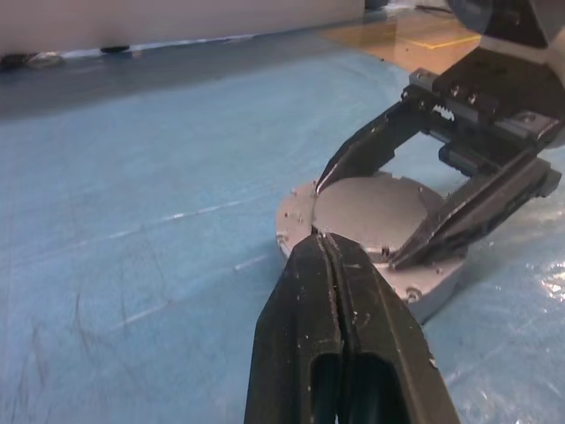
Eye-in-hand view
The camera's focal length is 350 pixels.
Which is at less depth: pixel (274, 139) or pixel (382, 245)? Pixel (382, 245).
i need the depth for pixel (294, 238) 0.169 m.
Estimate how far from the lens pixel (416, 253) is. 0.145 m.
Find the distance between pixel (294, 94) and the camera. 0.397 m.
How far is pixel (186, 120) from where the picture was taken? 0.357 m.
